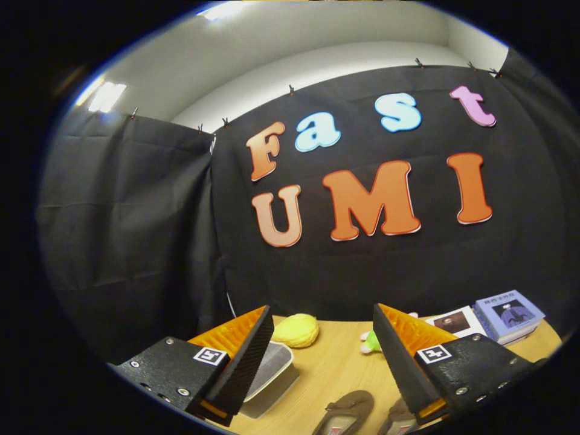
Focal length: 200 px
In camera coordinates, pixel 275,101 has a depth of 107.3 cm.
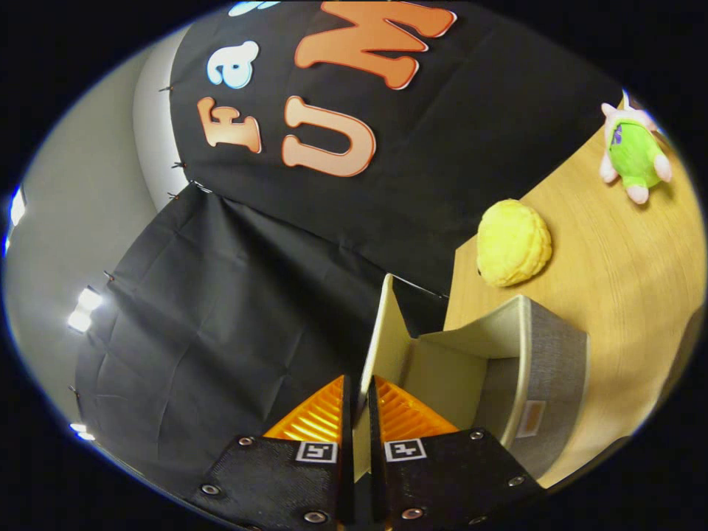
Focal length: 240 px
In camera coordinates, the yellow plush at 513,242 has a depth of 33.1 cm.
